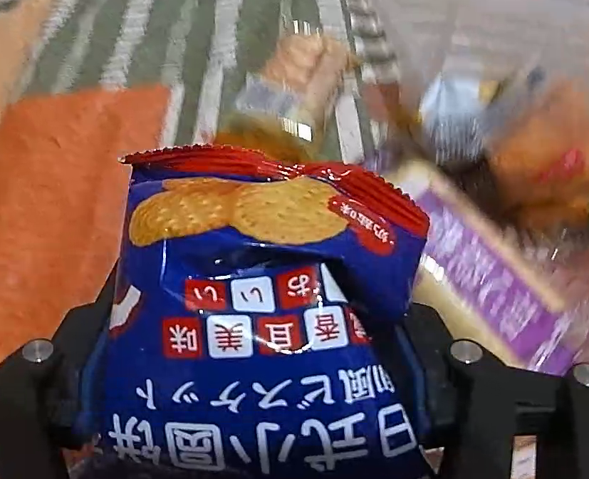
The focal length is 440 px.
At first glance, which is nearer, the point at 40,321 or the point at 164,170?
the point at 164,170

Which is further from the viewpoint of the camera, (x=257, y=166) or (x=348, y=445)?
(x=257, y=166)

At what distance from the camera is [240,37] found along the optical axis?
0.708 feet

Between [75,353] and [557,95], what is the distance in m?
0.174

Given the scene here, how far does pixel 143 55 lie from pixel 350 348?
0.688ft

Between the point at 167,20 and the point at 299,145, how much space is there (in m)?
0.137

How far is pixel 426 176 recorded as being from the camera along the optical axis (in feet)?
0.487

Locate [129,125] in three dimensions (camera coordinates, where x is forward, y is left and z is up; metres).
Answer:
(0.197, 0.080, 0.054)

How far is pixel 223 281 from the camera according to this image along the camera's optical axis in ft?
0.276

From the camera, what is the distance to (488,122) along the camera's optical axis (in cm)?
14.0

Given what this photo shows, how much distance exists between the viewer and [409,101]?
8.03 inches

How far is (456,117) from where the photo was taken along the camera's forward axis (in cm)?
14.6

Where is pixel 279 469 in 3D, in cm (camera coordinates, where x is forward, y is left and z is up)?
(7.0, 0.2, -4.1)

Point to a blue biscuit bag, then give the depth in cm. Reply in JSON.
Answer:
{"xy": [261, 305], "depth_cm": 8.2}

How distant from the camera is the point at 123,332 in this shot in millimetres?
81

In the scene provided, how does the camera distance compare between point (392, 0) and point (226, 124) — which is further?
point (392, 0)

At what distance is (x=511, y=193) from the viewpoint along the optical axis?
0.473 feet

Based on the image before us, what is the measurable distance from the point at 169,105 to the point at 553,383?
0.645 ft
